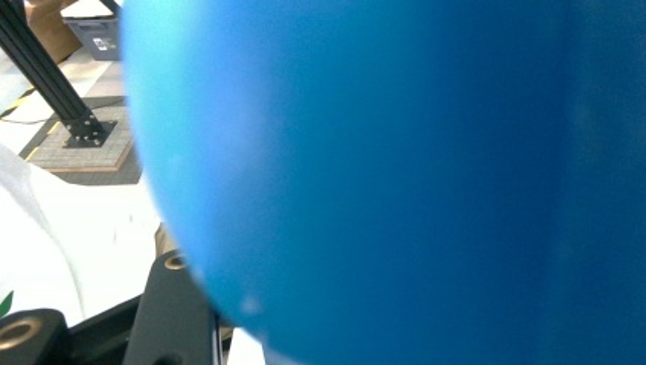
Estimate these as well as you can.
- camera-to-point at (x=31, y=320) distance: 6 cm.
- Euclidean distance the point at (x=22, y=108) to the point at (x=162, y=315): 190 cm.
- the point at (x=113, y=301) depth: 32 cm.
- closest to lens, the point at (x=86, y=140) or the point at (x=162, y=315): The point at (x=162, y=315).
- the point at (x=217, y=311) distance from viewpoint: 7 cm.
- the point at (x=81, y=47) range from camera: 180 cm.
- the point at (x=22, y=108) depth estimate: 143 cm.
